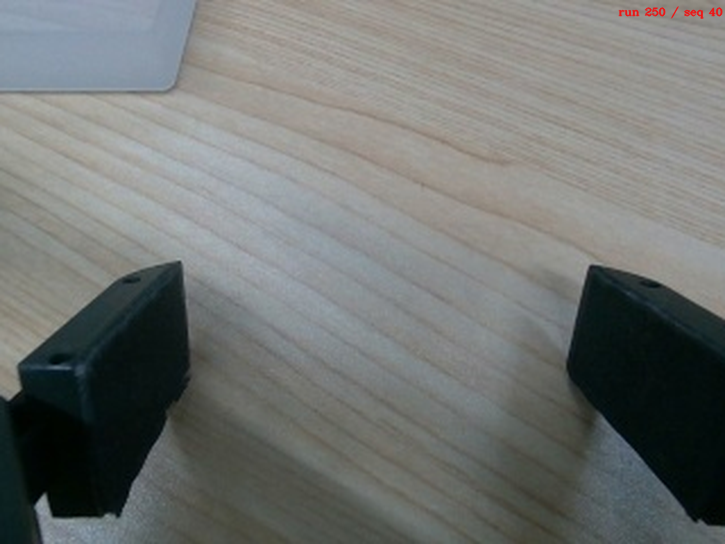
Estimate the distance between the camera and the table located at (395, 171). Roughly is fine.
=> The depth of the table located at (395, 171) is 13cm.
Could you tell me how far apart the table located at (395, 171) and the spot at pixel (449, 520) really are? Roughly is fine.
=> The table located at (395, 171) and the spot at pixel (449, 520) are 8cm apart.
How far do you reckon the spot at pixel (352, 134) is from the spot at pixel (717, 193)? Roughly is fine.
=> In the real scene, the spot at pixel (352, 134) and the spot at pixel (717, 193) are separated by 9cm, point to point.
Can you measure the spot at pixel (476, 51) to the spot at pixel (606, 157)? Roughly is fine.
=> The distance from the spot at pixel (476, 51) to the spot at pixel (606, 157) is 5cm.
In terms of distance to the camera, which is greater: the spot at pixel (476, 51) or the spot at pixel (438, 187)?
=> From the camera's viewpoint, the farther of the spot at pixel (476, 51) and the spot at pixel (438, 187) is the spot at pixel (476, 51).
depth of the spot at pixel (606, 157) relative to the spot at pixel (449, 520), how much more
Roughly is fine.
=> Compared with the spot at pixel (449, 520), the spot at pixel (606, 157) is farther from the lens by 4cm.
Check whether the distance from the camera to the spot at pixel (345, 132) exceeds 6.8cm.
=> Yes
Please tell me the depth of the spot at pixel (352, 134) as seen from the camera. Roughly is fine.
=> From where the picture was taken, the spot at pixel (352, 134) is about 13cm away.
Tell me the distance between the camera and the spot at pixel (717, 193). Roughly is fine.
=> From the lens, the spot at pixel (717, 193) is about 13cm away.
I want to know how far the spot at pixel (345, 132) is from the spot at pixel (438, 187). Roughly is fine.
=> Between the spot at pixel (345, 132) and the spot at pixel (438, 187), the distance is 3cm.
